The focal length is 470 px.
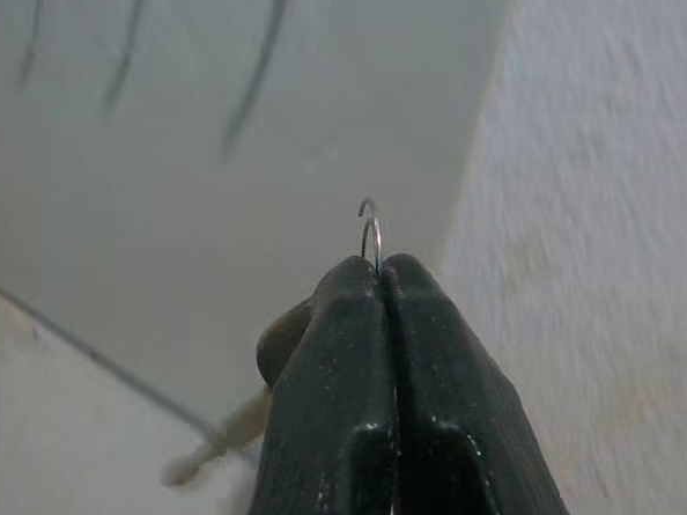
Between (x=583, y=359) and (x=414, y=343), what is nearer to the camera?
(x=414, y=343)

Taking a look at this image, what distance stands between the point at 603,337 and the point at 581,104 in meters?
0.053

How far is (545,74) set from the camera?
0.105 meters

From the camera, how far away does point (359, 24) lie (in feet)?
0.395

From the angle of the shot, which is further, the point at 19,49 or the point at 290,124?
the point at 19,49

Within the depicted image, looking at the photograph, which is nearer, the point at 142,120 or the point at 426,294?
the point at 426,294

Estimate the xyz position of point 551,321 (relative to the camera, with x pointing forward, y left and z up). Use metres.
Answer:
(0.114, -0.050, -0.015)

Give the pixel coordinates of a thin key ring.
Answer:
(369, 225)

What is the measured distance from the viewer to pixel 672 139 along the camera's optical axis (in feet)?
0.316

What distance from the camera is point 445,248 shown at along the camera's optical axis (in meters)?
0.122

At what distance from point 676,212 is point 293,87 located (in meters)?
0.099

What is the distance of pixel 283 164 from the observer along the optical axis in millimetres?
139

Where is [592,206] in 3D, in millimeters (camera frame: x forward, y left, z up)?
(106, -56, 11)

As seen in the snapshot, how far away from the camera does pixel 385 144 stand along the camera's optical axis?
12.3 cm

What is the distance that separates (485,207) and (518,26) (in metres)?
0.041

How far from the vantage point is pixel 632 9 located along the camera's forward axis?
0.313 feet

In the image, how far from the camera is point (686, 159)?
9.6 cm

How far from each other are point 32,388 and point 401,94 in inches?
9.67
